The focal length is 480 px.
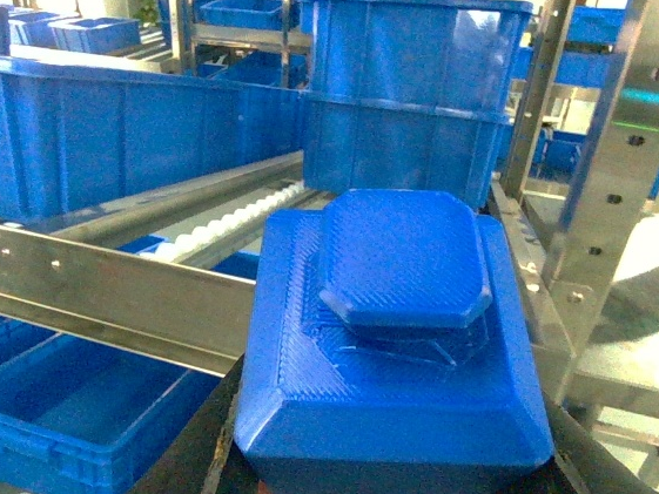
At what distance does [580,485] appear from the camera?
61mm

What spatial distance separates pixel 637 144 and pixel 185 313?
0.400 metres

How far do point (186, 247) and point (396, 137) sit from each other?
429 millimetres

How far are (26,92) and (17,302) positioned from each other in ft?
0.686

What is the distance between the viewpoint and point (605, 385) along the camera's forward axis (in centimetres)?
51.4

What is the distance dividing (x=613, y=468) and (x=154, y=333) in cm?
42.8

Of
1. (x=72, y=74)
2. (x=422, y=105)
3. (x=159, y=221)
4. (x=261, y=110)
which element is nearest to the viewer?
(x=72, y=74)

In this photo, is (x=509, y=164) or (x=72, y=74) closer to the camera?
(x=72, y=74)

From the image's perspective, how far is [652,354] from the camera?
1.823ft

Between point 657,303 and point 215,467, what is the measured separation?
0.785m

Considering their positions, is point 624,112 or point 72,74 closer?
point 624,112

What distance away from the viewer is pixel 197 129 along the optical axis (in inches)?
30.22

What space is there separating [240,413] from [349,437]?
0.016m

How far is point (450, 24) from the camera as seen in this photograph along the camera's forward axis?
735 millimetres

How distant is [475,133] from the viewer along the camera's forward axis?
2.512ft

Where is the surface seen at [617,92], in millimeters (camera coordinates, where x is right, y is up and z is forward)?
(217, 117, 359)

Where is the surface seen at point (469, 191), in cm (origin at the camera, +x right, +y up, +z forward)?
(23.4, 9.3, 79.7)

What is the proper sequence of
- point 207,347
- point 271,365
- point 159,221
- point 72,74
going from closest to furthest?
point 271,365 → point 207,347 → point 72,74 → point 159,221

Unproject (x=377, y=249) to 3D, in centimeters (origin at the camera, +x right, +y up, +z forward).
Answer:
(0.7, 0.0, 6.8)

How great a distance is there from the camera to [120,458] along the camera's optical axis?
2.402 feet

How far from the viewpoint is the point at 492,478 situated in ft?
0.229

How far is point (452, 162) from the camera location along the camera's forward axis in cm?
79.0

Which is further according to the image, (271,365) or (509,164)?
(509,164)
